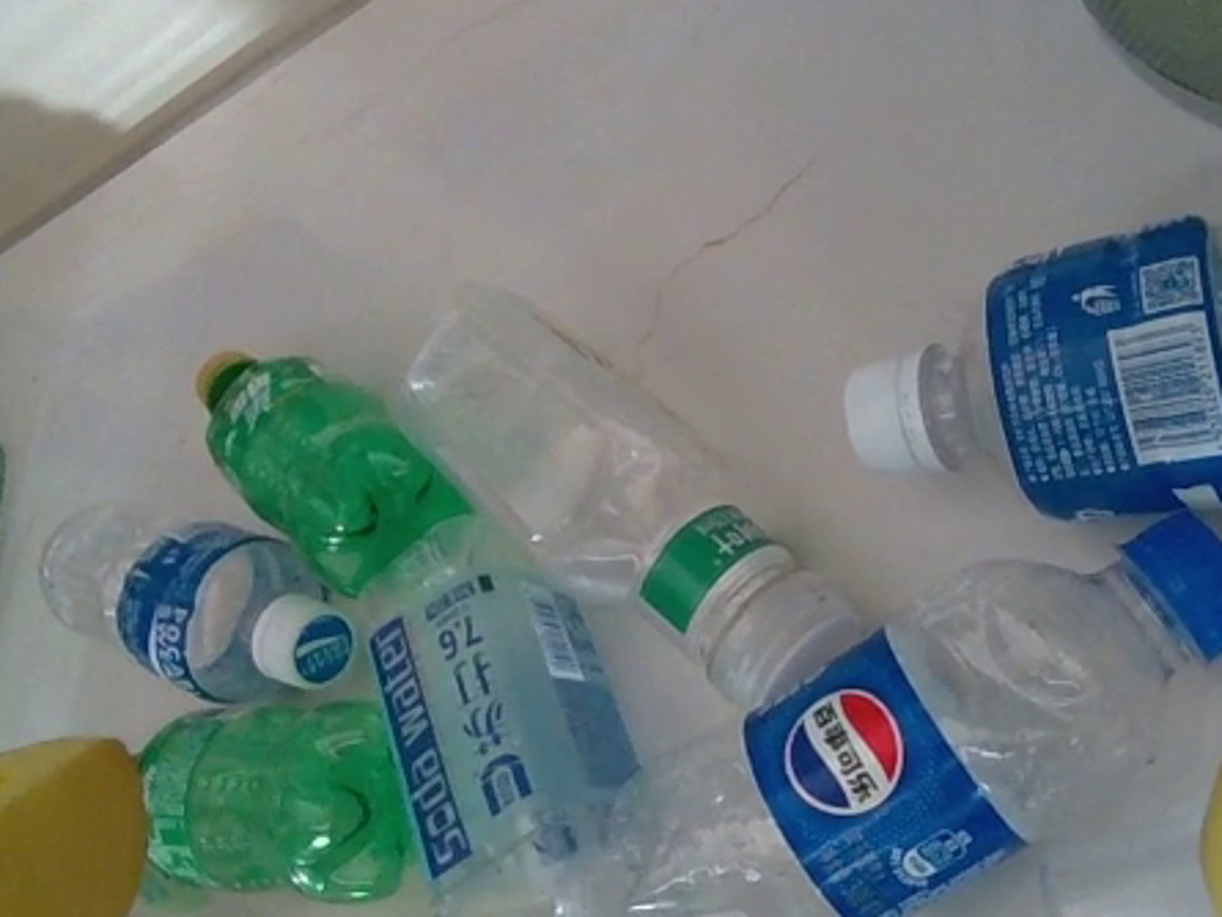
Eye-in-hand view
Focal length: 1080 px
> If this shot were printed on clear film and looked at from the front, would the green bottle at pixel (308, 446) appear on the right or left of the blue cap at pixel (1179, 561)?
left
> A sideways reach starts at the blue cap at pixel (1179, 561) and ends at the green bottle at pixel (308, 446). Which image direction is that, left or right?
left
